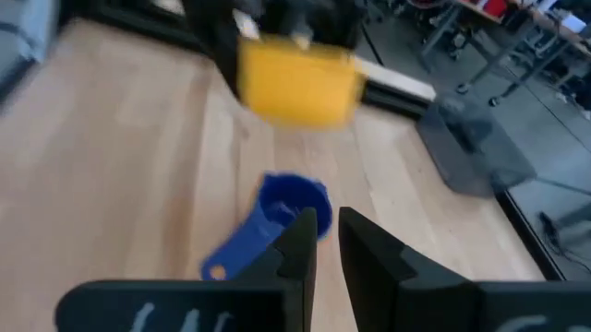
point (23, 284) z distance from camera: 8in
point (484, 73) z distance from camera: 126in
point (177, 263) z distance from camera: 10in
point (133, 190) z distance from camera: 11in
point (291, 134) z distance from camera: 17in
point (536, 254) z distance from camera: 19in
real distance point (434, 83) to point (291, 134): 128in
